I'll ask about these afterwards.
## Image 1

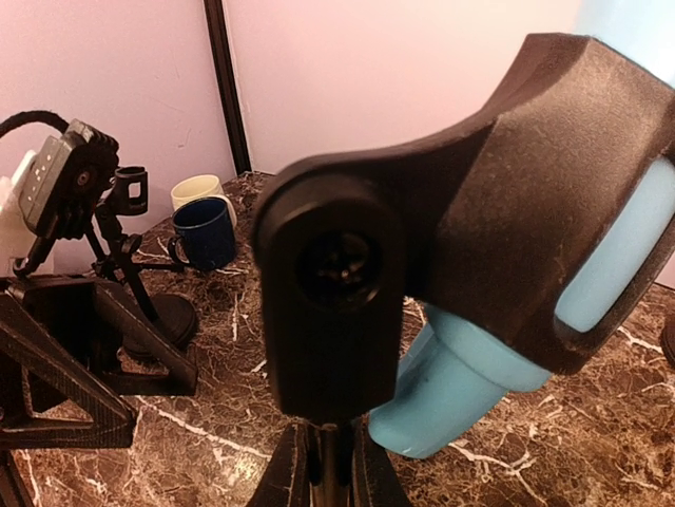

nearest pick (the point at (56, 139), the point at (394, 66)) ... the point at (56, 139)
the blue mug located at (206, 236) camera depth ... 50 centimetres
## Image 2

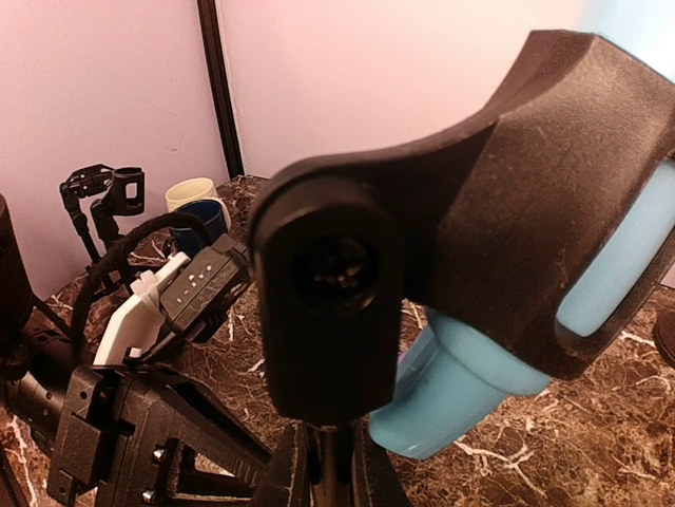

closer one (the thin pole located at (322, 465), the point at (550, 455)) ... the thin pole located at (322, 465)
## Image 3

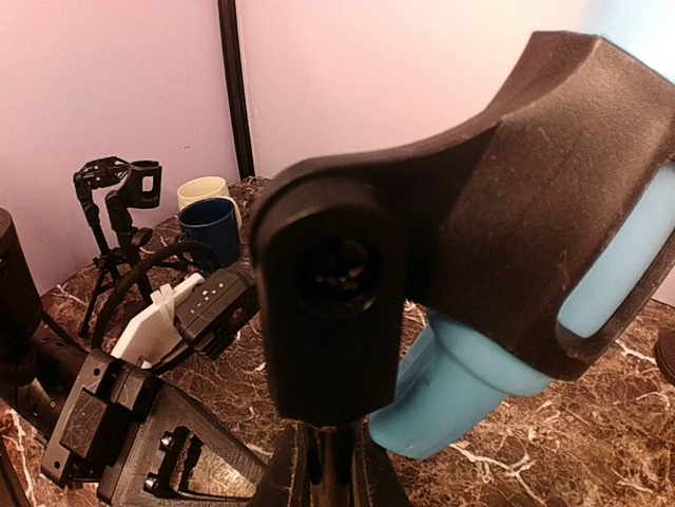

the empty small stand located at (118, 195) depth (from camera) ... 33 centimetres
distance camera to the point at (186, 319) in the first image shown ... 44 centimetres
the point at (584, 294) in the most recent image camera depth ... 5 centimetres
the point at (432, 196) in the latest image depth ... 5 centimetres
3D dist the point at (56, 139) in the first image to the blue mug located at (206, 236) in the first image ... 39 centimetres
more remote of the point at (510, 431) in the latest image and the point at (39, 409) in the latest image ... the point at (510, 431) in the latest image
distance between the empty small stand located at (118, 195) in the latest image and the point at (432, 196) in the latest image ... 37 centimetres
